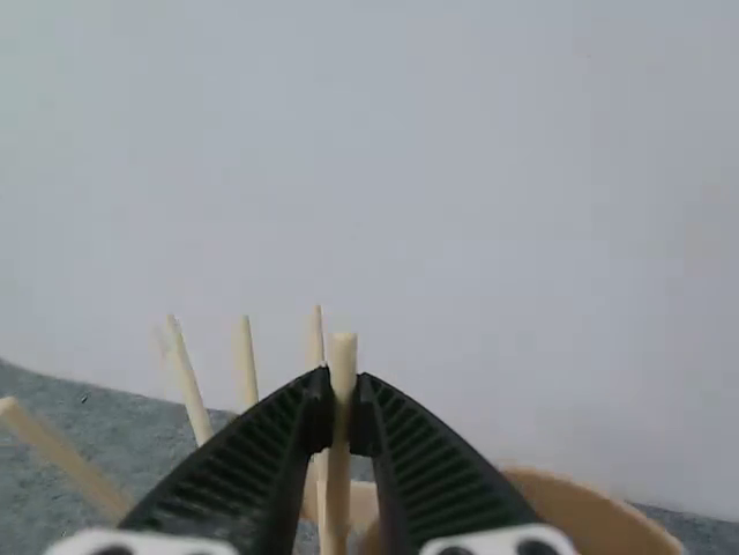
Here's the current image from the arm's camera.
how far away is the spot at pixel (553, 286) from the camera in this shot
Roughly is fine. The camera is 32 centimetres from the spot at pixel (553, 286).
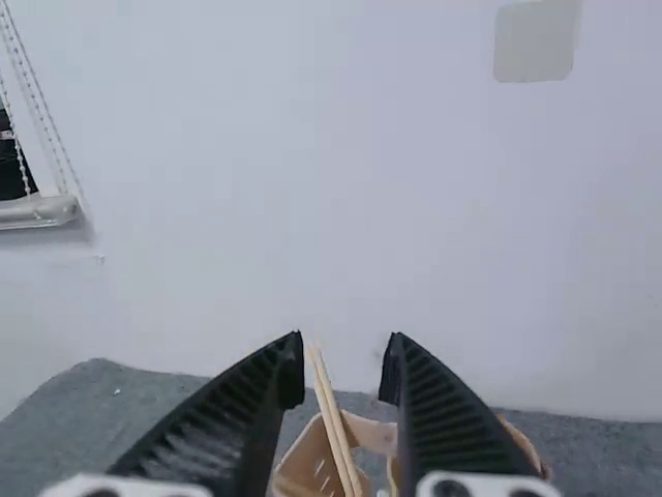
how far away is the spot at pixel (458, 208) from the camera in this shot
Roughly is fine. The camera is 43 centimetres from the spot at pixel (458, 208).
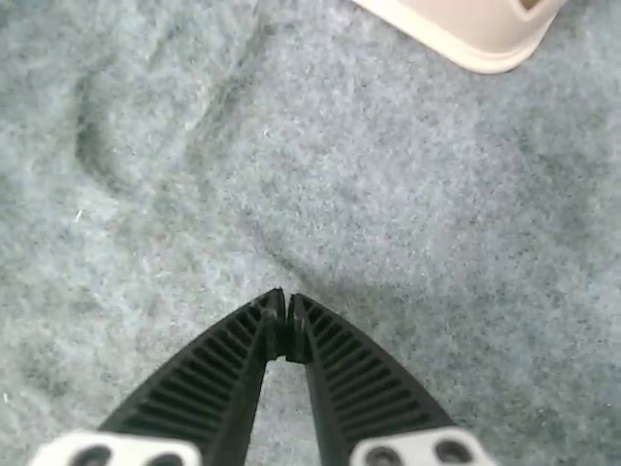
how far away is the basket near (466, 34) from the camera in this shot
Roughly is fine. The camera is 14 centimetres from the basket near (466, 34).
